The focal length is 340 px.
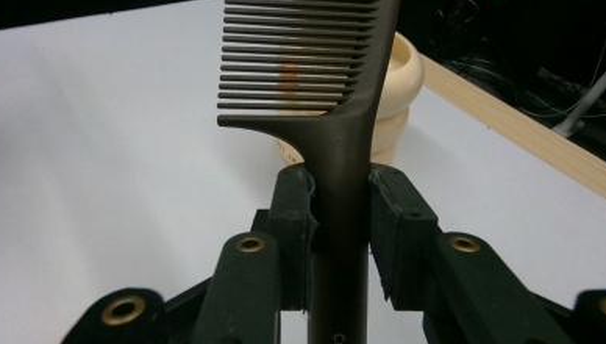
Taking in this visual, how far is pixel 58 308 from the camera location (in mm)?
192

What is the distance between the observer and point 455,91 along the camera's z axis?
42.2cm

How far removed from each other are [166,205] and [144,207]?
0.048 ft

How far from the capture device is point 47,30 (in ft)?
1.29

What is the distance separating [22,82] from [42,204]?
0.534 ft

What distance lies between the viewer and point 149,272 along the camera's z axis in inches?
8.29

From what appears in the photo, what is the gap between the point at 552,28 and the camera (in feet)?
4.23

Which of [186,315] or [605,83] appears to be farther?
[605,83]

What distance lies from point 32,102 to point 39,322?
0.21 m

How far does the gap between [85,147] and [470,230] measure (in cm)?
31.0

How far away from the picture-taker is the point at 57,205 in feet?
0.78

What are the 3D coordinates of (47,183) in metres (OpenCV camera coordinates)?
(-0.186, 0.009, 0.249)

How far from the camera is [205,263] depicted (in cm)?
21.8

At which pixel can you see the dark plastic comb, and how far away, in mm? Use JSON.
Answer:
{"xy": [335, 102], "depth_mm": 81}

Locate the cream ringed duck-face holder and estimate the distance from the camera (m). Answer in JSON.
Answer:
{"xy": [399, 85], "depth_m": 0.210}

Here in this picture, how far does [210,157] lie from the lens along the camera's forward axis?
0.920 ft

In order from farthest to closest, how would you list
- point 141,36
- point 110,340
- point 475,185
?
point 141,36 > point 475,185 > point 110,340

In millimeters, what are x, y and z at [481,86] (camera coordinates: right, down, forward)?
(859, -409, 1603)

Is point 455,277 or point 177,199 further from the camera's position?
point 177,199
